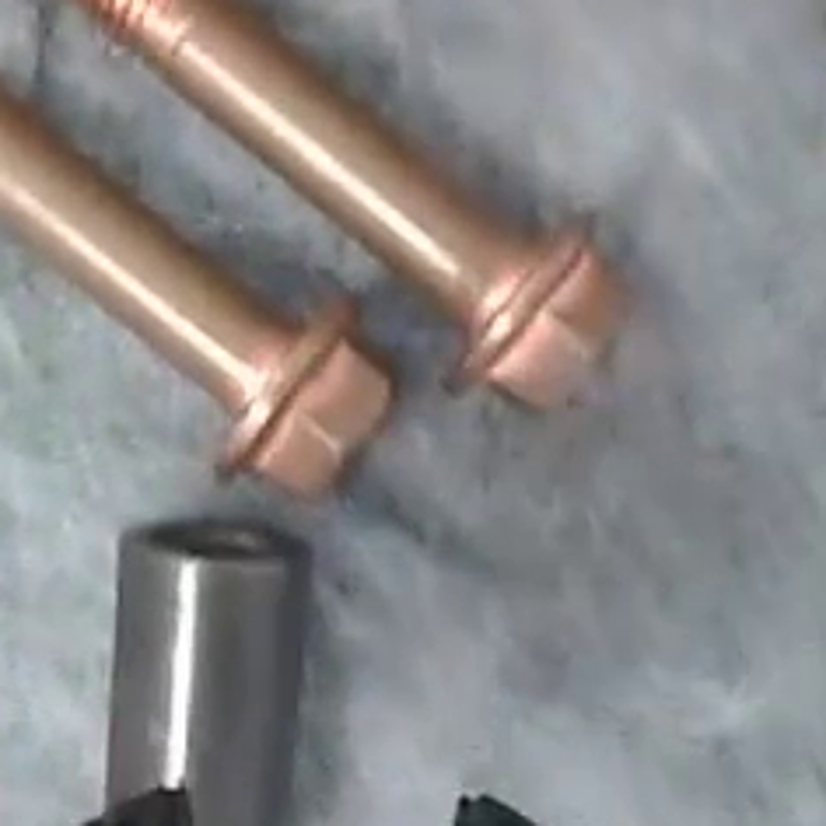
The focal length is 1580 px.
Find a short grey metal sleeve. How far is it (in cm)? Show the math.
Position in the image: (215, 593)
Edge pixels: (113, 708), (298, 719)
Size in the image = sqrt((298 - 113)**2 + (719 - 708)**2) = 185 px
Physical size ~ 1.8 cm
Depth = focal length * physical size / size in the image = 1580 * 1.8 / 185 = 15.4 cm
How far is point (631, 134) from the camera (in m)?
0.147
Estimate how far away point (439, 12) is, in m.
0.147
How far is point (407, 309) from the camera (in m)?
0.152
